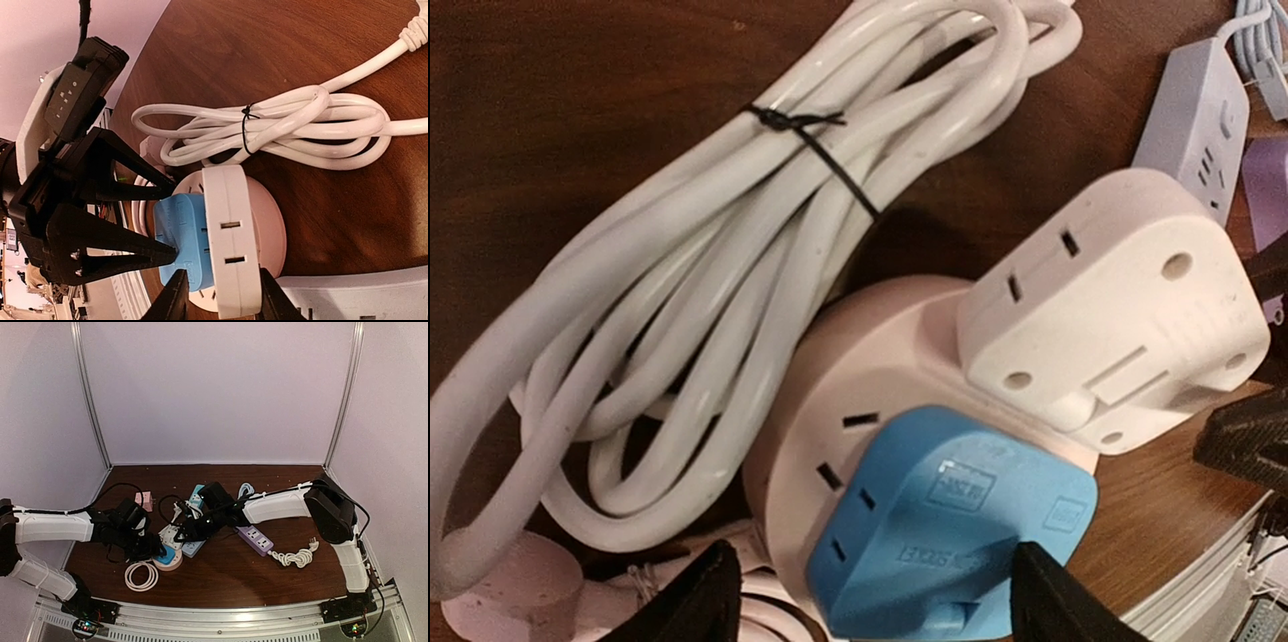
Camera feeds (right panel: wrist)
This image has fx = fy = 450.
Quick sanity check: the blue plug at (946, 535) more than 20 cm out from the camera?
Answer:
No.
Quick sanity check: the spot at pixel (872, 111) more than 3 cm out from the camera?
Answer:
Yes.
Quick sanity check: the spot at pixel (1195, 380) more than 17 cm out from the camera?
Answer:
No.
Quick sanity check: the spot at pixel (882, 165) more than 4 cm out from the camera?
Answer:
Yes.
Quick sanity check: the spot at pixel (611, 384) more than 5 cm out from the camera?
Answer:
Yes.
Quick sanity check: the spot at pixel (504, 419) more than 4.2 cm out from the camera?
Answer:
Yes.
